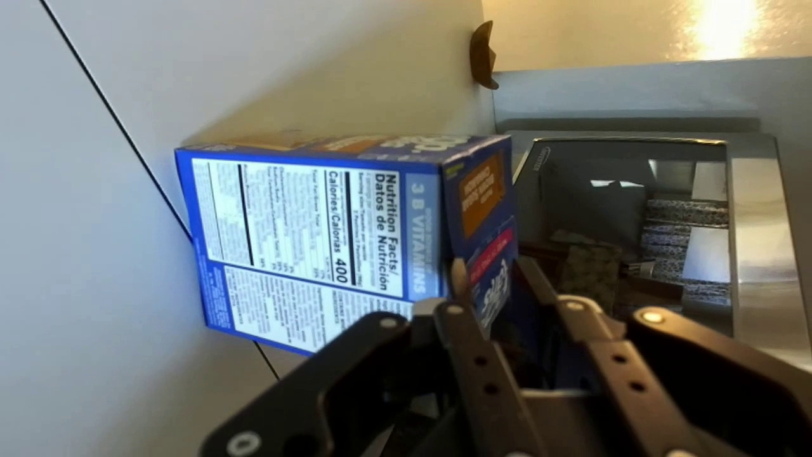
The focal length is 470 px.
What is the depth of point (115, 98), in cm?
19.5
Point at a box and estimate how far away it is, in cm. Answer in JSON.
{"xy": [333, 219], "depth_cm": 18.8}
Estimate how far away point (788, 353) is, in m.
0.28
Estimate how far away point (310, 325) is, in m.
0.21
